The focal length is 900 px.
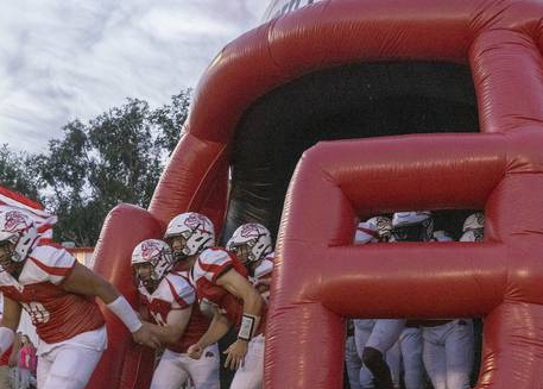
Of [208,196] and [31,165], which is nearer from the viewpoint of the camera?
[208,196]

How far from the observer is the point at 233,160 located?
7726 mm

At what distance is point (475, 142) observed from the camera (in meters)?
5.35

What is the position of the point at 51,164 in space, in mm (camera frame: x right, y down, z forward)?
(-9651, -1305, 39106)

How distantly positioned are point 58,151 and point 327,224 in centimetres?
3490

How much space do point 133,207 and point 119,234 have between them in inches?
11.8

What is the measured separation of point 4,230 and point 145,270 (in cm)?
136

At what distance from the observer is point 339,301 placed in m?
5.19

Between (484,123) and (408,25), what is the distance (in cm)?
90

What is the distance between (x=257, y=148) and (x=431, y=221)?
1634 mm

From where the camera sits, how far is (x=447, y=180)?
5.35m

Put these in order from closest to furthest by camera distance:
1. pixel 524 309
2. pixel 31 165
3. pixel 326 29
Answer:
pixel 524 309 → pixel 326 29 → pixel 31 165

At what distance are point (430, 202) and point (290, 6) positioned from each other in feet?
9.73

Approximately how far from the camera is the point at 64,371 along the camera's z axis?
202 inches

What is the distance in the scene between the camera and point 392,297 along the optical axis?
16.9ft

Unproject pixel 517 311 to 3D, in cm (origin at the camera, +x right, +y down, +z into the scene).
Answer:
(137, 65, 504)

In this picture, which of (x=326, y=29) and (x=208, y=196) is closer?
(x=326, y=29)

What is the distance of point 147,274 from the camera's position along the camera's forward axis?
6236mm

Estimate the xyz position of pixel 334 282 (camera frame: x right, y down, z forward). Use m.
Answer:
(0.36, 0.51, 5.18)

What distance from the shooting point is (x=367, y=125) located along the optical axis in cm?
755

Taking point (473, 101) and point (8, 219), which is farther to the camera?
point (473, 101)

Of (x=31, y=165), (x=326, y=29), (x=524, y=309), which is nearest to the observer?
(x=524, y=309)

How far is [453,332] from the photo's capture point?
680 centimetres
